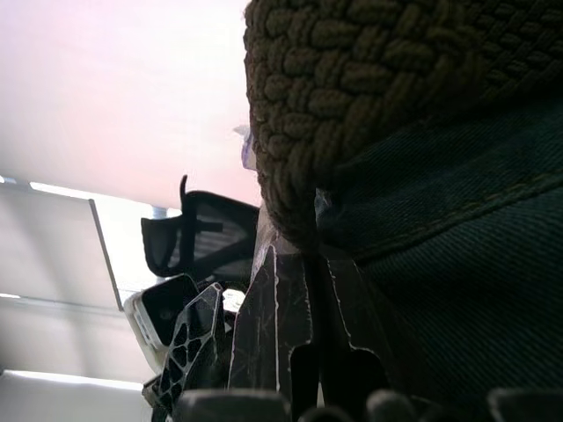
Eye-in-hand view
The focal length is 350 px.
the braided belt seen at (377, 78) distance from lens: 6.0 centimetres.
